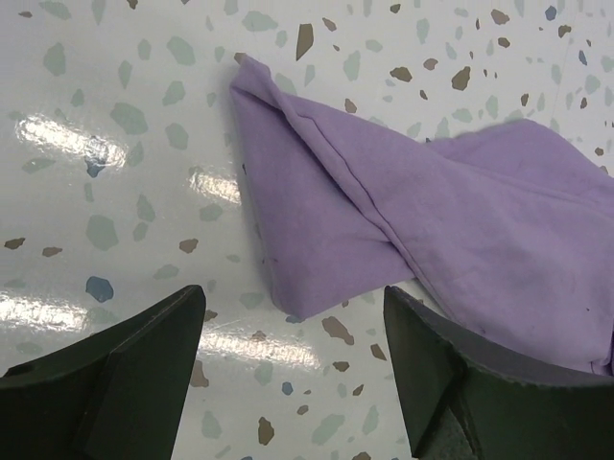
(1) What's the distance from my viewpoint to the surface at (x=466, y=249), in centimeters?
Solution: It's about 26.8 cm away.
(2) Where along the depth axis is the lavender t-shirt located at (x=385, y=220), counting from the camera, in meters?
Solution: Depth: 0.239 m.
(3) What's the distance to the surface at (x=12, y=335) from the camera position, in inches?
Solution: The depth is 7.5 in.
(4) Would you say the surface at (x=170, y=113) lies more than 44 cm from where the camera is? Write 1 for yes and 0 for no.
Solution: 0
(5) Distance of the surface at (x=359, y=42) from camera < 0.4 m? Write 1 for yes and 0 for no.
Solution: 1
